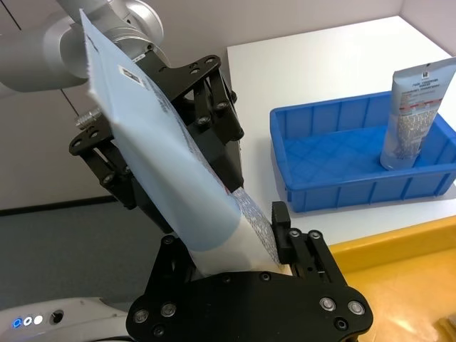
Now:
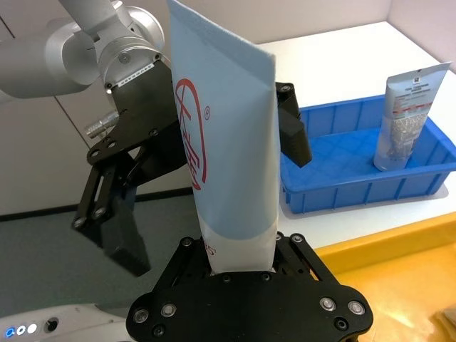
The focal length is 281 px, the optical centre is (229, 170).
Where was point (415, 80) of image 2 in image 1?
[424, 75]
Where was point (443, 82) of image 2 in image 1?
[454, 77]
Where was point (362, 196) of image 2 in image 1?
[366, 195]
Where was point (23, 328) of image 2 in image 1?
[29, 319]
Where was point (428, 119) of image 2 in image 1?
[438, 116]
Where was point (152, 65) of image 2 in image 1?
[144, 56]
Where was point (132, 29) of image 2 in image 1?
[128, 21]
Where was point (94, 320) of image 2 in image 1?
[97, 314]
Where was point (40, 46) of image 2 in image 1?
[39, 39]
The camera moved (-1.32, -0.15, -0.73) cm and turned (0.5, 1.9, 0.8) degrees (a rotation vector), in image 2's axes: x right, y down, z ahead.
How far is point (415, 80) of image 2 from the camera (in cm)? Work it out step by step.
In image 1: (424, 75)
Lens distortion: small
Without the rotation = (424, 75) rotated by (-0.5, -1.9, -0.8) degrees = (409, 77)
Disparity in x = 409 - 415 = -6 px, too small to triangulate
Estimated depth: about 34.4 cm
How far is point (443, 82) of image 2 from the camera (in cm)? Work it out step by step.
In image 1: (454, 77)
Lens distortion: small
Without the rotation = (454, 77) rotated by (-0.5, -1.9, -0.8) degrees = (437, 79)
Disparity in x = 437 - 443 = -6 px, too small to triangulate
Estimated depth: about 56.1 cm
